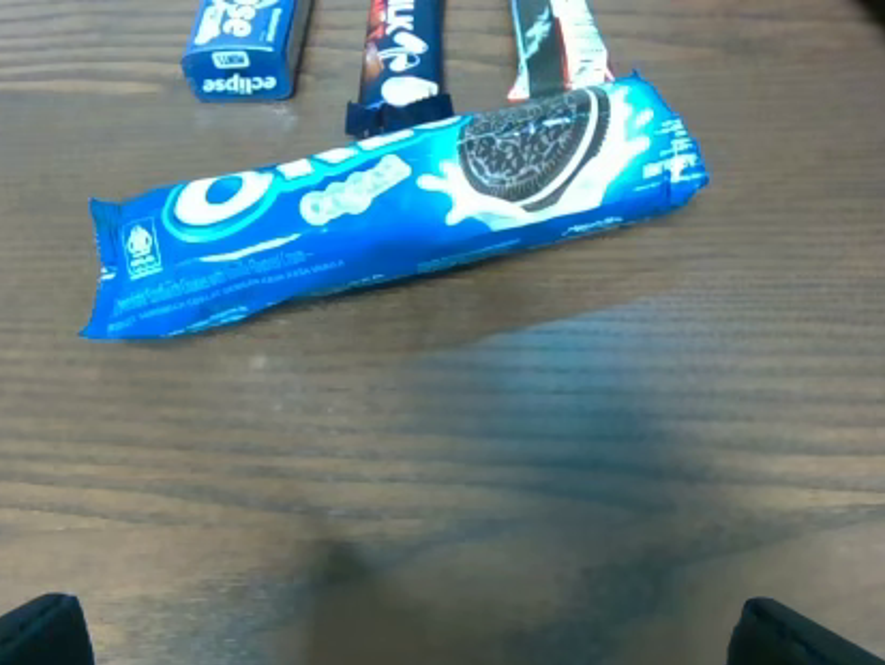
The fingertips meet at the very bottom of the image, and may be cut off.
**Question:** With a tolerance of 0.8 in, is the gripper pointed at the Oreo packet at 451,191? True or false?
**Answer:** false

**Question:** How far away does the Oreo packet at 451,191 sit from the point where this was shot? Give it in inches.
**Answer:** 8 in

